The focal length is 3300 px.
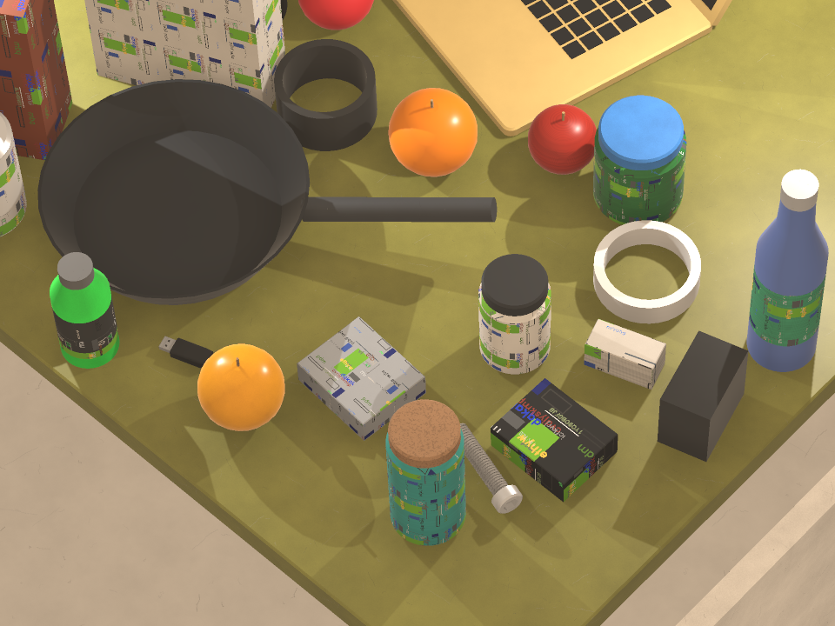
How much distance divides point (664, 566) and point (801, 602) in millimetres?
1051

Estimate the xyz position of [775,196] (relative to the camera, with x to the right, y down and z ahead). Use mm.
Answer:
(318, -103, 2940)

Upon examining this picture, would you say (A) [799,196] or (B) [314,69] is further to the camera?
(B) [314,69]

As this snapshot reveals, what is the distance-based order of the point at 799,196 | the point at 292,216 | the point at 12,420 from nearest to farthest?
the point at 799,196 → the point at 292,216 → the point at 12,420

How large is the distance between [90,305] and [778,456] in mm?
1054

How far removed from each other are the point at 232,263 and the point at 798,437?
3.009 ft

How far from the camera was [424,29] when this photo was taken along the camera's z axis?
9.980ft

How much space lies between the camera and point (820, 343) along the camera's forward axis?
2.851 m

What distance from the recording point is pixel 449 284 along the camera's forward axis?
2896 millimetres

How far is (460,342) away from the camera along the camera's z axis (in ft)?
9.388

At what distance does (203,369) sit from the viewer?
2789 mm

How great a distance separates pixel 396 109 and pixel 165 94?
0.698 feet

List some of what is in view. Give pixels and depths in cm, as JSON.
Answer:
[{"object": "bolt", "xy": [490, 475], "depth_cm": 276.2}]

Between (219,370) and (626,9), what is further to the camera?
(626,9)

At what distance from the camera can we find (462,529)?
9.042 feet

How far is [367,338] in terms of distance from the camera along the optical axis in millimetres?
2833

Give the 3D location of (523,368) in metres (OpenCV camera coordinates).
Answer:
(0.090, 0.047, 2.827)

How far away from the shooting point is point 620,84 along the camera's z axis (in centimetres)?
301.5
